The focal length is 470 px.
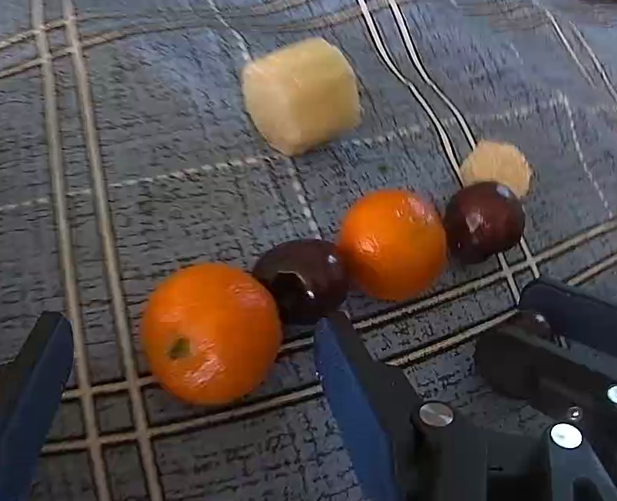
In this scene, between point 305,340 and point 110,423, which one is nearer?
point 110,423

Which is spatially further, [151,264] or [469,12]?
[469,12]

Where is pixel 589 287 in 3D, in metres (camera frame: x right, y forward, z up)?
(0.125, 0.180, -0.019)

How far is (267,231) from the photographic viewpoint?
15.9 centimetres

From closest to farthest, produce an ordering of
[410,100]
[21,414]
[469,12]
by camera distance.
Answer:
[21,414] < [410,100] < [469,12]

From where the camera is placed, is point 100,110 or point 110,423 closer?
point 110,423

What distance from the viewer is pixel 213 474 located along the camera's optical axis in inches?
4.85

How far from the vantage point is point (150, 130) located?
0.166m

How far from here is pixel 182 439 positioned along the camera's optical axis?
0.125 meters

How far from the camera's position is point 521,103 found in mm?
213

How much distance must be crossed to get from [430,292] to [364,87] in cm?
9.0

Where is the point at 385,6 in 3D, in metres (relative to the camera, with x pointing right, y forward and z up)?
(0.043, 0.206, 0.115)

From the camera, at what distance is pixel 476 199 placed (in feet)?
0.509

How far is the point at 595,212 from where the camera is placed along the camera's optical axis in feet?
0.654

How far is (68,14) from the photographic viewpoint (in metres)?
0.176

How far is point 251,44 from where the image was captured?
191 mm

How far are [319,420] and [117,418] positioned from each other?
0.059m

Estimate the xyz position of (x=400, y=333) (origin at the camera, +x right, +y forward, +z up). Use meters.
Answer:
(0.031, 0.154, -0.028)

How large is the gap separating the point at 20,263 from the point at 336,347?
0.106 m

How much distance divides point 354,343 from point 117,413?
73 mm

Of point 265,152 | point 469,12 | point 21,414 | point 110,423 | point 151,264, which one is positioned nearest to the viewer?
point 21,414

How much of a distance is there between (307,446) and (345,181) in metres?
0.094

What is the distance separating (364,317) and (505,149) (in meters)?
0.091
